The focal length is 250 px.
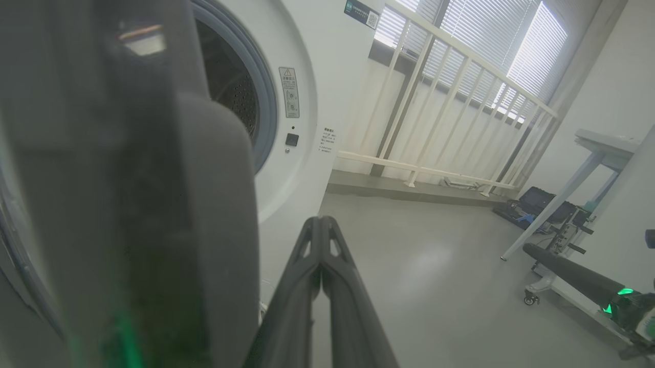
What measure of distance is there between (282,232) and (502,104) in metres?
2.188

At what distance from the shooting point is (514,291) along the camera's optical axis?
1.163 m

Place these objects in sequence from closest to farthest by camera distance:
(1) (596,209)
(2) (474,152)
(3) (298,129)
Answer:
(3) (298,129), (1) (596,209), (2) (474,152)

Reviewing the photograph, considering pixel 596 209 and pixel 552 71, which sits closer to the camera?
pixel 596 209

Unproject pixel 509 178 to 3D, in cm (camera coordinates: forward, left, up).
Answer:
(241.0, -175.6, 17.1)

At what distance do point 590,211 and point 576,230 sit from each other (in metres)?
0.110

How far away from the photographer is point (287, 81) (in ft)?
1.391

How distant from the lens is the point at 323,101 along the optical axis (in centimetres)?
45.0

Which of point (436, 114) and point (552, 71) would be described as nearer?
point (436, 114)

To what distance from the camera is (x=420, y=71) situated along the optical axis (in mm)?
1542

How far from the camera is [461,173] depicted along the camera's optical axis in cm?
213.7

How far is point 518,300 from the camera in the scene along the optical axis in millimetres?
1103

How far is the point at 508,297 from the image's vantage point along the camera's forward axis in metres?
1.107

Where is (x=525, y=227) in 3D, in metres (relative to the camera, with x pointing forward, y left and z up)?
(2.068, -1.651, -0.264)

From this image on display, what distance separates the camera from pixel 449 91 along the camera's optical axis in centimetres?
169.4

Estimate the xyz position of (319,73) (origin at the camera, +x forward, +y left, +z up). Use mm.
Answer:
(423, 16, 206)

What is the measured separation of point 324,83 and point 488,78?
6.182ft

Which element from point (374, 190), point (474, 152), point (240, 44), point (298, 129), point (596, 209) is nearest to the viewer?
point (240, 44)

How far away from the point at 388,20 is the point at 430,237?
3.937 ft

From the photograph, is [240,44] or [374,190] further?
[374,190]

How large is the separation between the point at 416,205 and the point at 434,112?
66.3 centimetres

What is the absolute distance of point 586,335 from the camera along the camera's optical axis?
101.7 centimetres

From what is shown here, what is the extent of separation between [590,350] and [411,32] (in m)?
1.720
